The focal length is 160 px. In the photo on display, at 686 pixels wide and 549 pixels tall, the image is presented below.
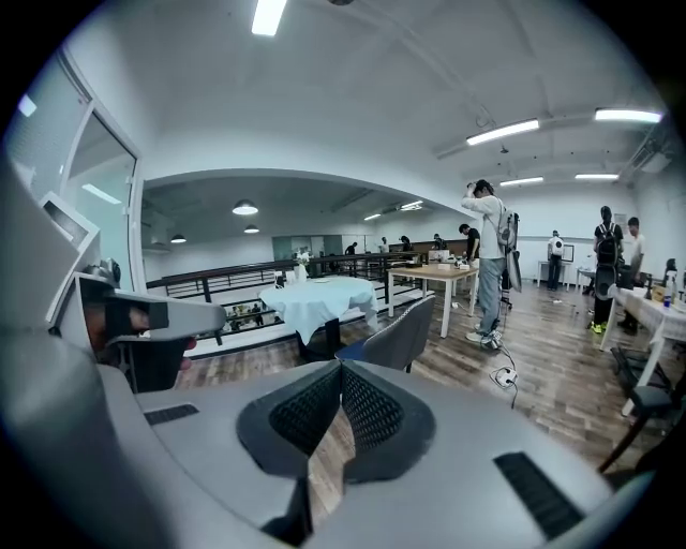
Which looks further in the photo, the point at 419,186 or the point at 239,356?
the point at 419,186

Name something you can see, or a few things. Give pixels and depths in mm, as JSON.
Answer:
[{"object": "chair", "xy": [400, 334], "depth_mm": 576}]

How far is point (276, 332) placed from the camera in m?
2.005

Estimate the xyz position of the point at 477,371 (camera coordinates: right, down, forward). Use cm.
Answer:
(115.1, 78.0, 103.4)

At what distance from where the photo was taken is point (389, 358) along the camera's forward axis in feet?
2.033

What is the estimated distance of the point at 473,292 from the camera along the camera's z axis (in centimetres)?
207.1

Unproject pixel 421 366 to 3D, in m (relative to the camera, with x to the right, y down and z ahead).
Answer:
(0.713, 0.775, 1.276)

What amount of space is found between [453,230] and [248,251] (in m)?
7.573

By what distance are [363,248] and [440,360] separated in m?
5.592

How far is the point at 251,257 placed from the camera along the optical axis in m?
5.389

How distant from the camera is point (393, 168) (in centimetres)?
263.4

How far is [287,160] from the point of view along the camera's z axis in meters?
1.720

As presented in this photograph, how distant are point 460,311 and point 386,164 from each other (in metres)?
2.871

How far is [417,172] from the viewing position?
300.2 cm

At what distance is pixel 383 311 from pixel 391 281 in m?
0.560

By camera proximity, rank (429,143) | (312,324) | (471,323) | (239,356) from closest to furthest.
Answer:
(312,324) < (239,356) < (471,323) < (429,143)

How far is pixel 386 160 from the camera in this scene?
2.536 m
